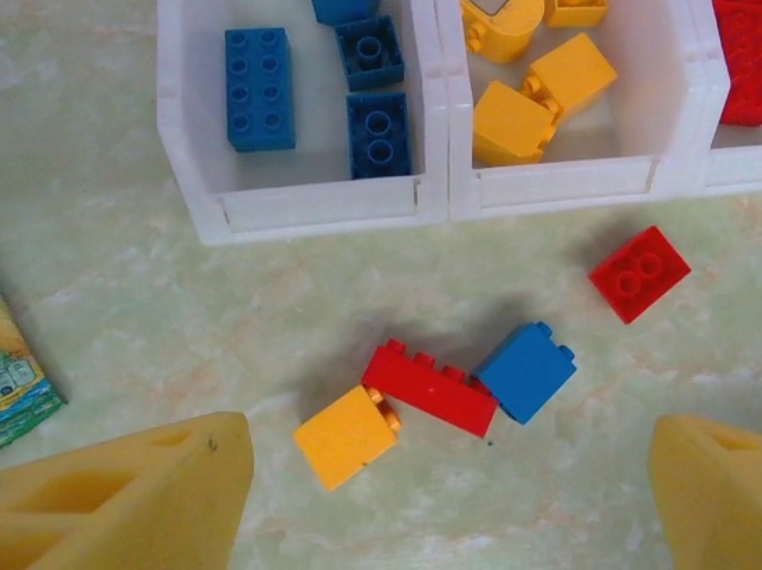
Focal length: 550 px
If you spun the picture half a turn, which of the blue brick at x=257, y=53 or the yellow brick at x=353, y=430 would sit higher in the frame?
the yellow brick
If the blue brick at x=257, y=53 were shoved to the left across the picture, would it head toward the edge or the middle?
the edge
